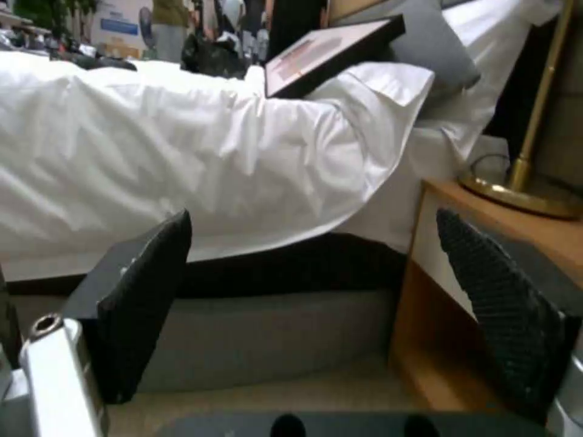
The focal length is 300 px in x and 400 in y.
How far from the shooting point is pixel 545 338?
7.2 centimetres

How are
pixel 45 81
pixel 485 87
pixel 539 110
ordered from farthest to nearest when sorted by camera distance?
1. pixel 485 87
2. pixel 539 110
3. pixel 45 81

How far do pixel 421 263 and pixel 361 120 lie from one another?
0.298 m

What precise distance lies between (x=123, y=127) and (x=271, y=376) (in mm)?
538

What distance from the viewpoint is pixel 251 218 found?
573 mm

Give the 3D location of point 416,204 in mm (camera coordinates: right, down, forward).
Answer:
(295, -25, 708)

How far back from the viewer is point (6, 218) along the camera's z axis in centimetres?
49.5

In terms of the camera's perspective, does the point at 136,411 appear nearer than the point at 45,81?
No

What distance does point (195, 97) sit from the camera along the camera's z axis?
0.552m

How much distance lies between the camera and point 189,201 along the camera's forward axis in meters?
0.548

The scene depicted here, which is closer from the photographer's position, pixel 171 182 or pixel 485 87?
pixel 171 182

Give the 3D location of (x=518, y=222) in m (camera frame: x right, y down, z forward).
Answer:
(0.392, 0.006, 0.509)

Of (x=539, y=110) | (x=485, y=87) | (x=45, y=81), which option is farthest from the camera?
(x=485, y=87)

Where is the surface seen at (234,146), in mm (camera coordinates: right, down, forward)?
(-110, -100, 549)

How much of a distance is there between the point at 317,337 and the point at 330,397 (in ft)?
0.397

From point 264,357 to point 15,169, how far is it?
0.555m

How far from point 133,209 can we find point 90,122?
0.133m

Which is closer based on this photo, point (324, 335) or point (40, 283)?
point (40, 283)

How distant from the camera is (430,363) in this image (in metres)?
0.753

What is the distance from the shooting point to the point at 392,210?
692mm

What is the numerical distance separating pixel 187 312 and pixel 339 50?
543 mm

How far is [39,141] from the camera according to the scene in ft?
1.618

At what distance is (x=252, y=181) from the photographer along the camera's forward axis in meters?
0.559
